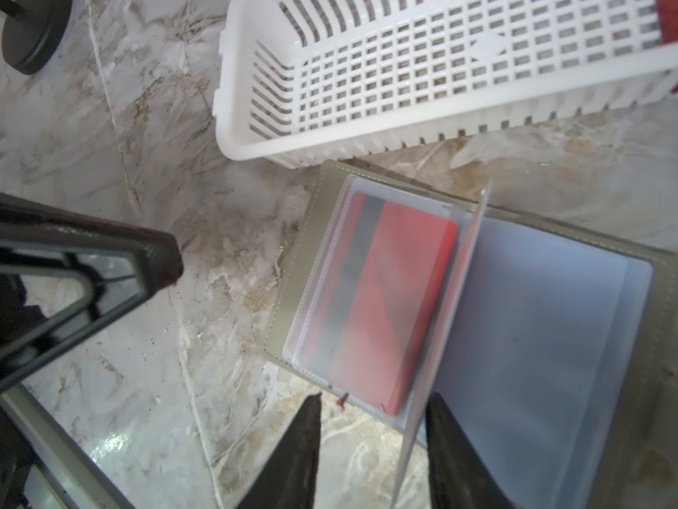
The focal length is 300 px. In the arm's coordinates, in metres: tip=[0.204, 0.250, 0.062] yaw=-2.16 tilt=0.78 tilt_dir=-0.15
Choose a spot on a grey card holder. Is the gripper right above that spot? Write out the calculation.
Grey card holder: pixel (549, 384)
Where the gripper would land: (410, 385)
Offset right in the image ≈ 0.055 m
Offset up in the image ≈ 0.003 m
Image right, in the arm's axes = (cos(yaw), sin(yaw)) = (cos(-2.16), sin(-2.16)) = (-0.556, -0.831)
Image up, in the arm's axes = (-sin(yaw), cos(yaw)) = (0.831, -0.556)
Move = offset right · image right + offset up · image up = 0.055 · (-0.556, -0.831) + 0.003 · (0.831, -0.556) = (-0.028, -0.047) m
Target = tip + move = (0.204, 0.250) + (-0.028, -0.047) = (0.176, 0.203) m
Distance to move = √((-0.028)² + (-0.047)²) = 0.055 m
Lined up (within 0.02 m)? 0.055 ≥ 0.02, so no
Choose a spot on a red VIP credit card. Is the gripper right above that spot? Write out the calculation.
Red VIP credit card: pixel (366, 333)
Where the gripper would land: (410, 385)
Offset right in the image ≈ -0.021 m
Offset up in the image ≈ 0.020 m
Image right, in the arm's axes = (cos(yaw), sin(yaw)) = (cos(-2.16), sin(-2.16)) = (-0.556, -0.831)
Image up, in the arm's axes = (-sin(yaw), cos(yaw)) = (0.831, -0.556)
Move = offset right · image right + offset up · image up = -0.021 · (-0.556, -0.831) + 0.020 · (0.831, -0.556) = (0.028, 0.006) m
Target = tip + move = (0.204, 0.250) + (0.028, 0.006) = (0.232, 0.256) m
Distance to move = √(0.028² + 0.006²) = 0.029 m
Lined up (within 0.02 m)? 0.029 ≥ 0.02, so no
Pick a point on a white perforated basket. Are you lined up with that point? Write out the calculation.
White perforated basket: pixel (366, 65)
Where the gripper would land: (410, 385)
Offset right in the image ≈ -0.023 m
Offset up in the image ≈ 0.161 m
Image right, in the arm's axes = (cos(yaw), sin(yaw)) = (cos(-2.16), sin(-2.16)) = (-0.556, -0.831)
Image up, in the arm's axes = (-sin(yaw), cos(yaw)) = (0.831, -0.556)
Move = offset right · image right + offset up · image up = -0.023 · (-0.556, -0.831) + 0.161 · (0.831, -0.556) = (0.147, -0.070) m
Target = tip + move = (0.204, 0.250) + (0.147, -0.070) = (0.351, 0.180) m
Distance to move = √(0.147² + (-0.070)²) = 0.163 m
Lined up (within 0.02 m)? 0.163 ≥ 0.02, so no
